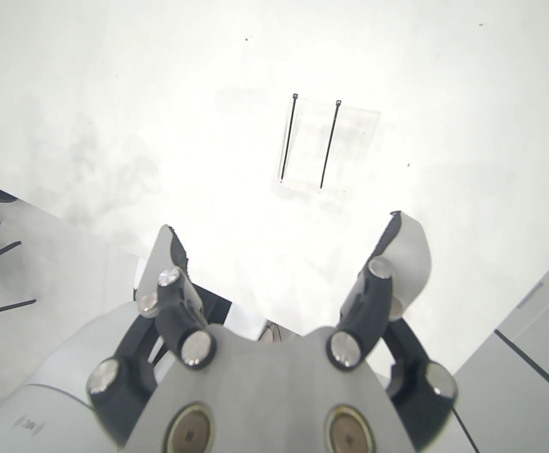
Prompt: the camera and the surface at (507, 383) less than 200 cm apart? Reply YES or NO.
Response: YES

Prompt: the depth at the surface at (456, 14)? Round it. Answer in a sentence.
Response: The z-distance from the camera to the surface at (456, 14) is 18 cm.

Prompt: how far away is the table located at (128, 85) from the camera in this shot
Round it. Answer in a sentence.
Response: In this image, the depth of the table located at (128, 85) is roughly 27 cm.

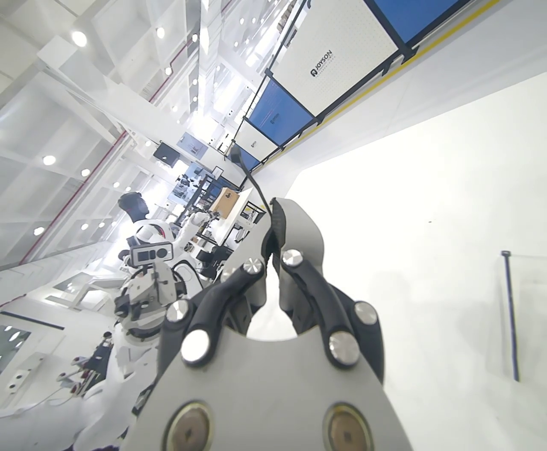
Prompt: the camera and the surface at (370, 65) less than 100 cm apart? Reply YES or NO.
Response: NO

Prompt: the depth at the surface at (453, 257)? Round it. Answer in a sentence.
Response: The z-distance from the camera to the surface at (453, 257) is 22 cm.

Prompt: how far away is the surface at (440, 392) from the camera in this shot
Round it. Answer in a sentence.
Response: In this image, the depth of the surface at (440, 392) is roughly 18 cm.

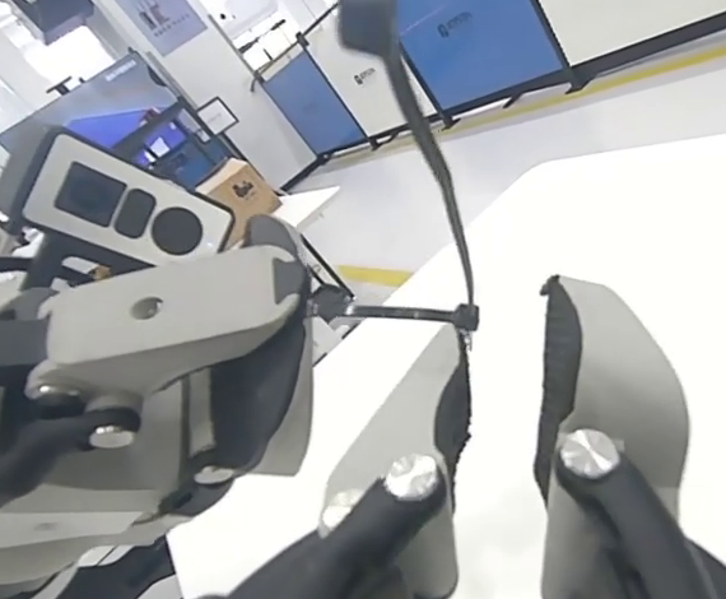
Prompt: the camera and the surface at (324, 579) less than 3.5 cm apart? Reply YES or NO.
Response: NO

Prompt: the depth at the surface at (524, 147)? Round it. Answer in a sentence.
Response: The z-distance from the camera to the surface at (524, 147) is 295 cm.

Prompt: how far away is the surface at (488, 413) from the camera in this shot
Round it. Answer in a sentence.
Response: In this image, the depth of the surface at (488, 413) is roughly 39 cm.

